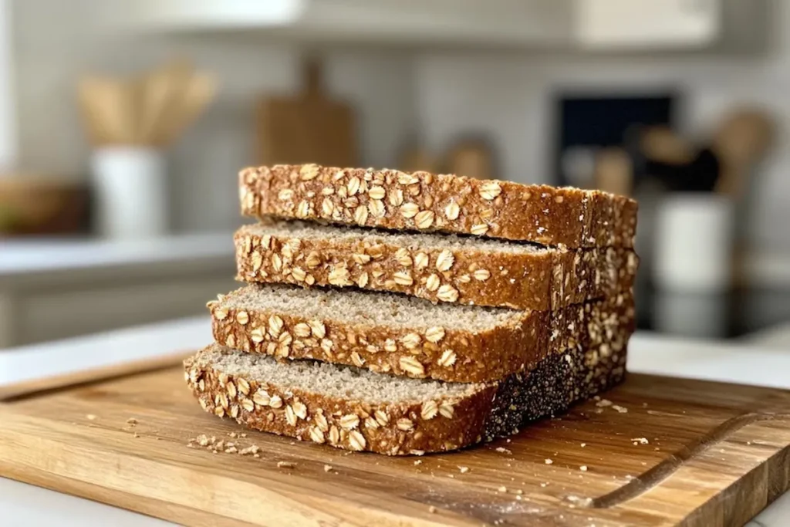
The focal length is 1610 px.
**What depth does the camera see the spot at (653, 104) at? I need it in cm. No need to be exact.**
322

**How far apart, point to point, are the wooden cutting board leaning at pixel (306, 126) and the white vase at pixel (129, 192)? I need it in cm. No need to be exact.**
50

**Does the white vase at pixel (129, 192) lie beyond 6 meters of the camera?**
no

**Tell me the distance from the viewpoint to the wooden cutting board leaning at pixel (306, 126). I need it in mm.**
3276

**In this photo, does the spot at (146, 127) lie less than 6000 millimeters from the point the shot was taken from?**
yes

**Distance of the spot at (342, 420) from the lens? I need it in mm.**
1490

